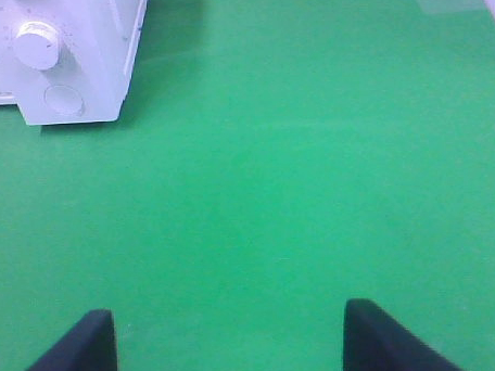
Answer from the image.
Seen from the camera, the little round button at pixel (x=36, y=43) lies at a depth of 44.1cm.
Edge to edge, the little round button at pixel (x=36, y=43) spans 3.7cm.
